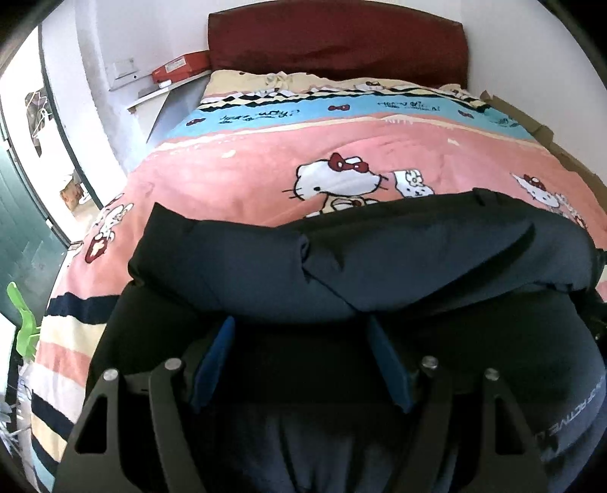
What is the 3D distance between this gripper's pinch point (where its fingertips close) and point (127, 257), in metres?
0.267

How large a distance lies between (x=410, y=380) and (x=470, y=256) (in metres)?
0.081

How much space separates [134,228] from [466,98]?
1369 millimetres

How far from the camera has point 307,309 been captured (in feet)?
0.368

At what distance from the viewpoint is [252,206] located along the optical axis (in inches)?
11.99

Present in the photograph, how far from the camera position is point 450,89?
81.5cm

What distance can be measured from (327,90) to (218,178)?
0.694 m

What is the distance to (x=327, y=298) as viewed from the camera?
4.39 inches

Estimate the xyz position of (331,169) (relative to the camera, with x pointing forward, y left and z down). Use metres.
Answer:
(0.359, -0.051, -0.137)

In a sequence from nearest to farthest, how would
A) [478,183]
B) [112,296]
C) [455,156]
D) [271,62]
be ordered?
[112,296] < [478,183] < [455,156] < [271,62]

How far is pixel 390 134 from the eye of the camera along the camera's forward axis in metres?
0.459

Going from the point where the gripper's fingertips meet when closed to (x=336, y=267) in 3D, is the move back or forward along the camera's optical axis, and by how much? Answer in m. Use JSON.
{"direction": "back", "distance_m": 0.020}

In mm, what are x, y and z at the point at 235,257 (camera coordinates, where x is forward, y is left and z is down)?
(113, 32, 1)

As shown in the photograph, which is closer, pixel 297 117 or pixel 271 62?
pixel 297 117

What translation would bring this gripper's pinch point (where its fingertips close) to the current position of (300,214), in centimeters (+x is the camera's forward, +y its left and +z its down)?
(15.4, -0.1, -8.4)

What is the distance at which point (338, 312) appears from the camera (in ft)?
0.367

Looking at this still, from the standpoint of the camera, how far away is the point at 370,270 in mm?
110

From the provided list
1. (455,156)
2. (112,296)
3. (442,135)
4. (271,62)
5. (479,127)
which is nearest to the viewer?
(112,296)

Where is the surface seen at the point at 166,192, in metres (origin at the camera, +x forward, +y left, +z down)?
(0.357, 0.237, -0.110)

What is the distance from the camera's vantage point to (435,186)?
1.075ft

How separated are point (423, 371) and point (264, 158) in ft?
1.363

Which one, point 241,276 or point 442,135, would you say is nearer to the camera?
point 241,276

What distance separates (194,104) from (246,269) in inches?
51.57

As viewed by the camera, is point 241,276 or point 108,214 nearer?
point 241,276

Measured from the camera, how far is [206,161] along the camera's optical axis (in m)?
0.423

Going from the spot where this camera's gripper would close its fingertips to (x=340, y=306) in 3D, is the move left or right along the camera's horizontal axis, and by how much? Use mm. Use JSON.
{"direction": "right", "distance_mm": 20}

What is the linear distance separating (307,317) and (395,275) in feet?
0.160
